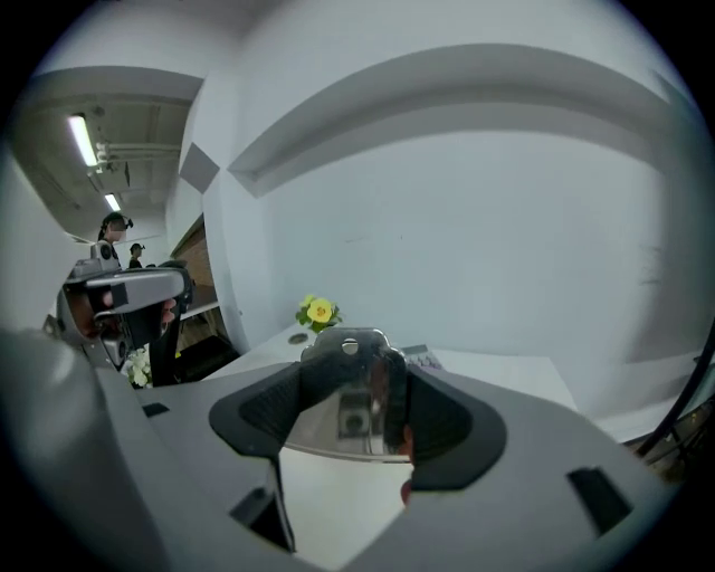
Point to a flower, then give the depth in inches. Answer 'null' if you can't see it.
(317,311), 15.8 in
